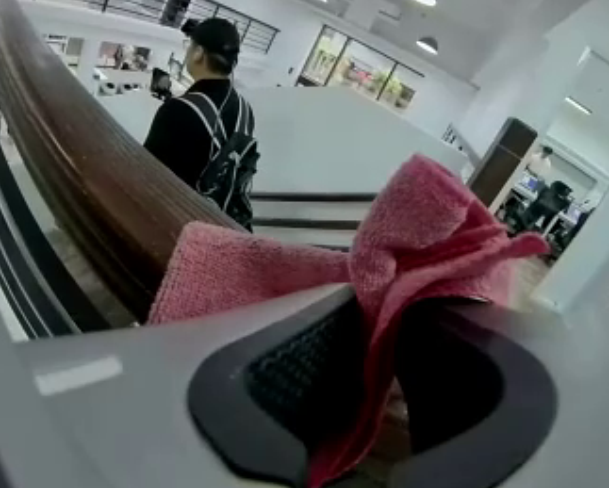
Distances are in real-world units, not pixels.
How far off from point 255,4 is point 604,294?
26.228 feet

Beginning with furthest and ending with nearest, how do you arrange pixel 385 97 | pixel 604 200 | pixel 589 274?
pixel 385 97 → pixel 589 274 → pixel 604 200

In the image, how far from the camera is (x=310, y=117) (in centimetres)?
144.7

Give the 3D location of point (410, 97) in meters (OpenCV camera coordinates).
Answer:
(2.340, -3.310, 5.584)

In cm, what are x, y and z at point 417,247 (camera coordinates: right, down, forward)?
(4.0, 0.3, 10.0)

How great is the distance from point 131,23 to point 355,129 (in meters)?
4.74

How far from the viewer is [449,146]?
1.18m

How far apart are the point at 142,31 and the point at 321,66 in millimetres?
4176

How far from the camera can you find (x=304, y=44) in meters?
6.15

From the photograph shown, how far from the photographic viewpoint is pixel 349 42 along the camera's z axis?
5.67m

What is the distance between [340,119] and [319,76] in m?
6.08

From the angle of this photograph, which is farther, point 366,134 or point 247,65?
point 247,65

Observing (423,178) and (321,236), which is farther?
(321,236)

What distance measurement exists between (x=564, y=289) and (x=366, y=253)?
9.680 feet

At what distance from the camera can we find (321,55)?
6107 millimetres

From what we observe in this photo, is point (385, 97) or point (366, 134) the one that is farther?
point (385, 97)

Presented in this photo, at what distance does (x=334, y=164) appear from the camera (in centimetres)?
148.1

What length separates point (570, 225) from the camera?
2.76 meters

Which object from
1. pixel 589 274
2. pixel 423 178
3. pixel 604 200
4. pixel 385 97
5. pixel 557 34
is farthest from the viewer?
pixel 385 97

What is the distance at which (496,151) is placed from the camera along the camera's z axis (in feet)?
3.31

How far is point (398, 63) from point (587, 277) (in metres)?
5.80

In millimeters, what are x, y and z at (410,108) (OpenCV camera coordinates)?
(2354, -3054, 5679)

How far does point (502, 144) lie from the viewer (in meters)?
0.98
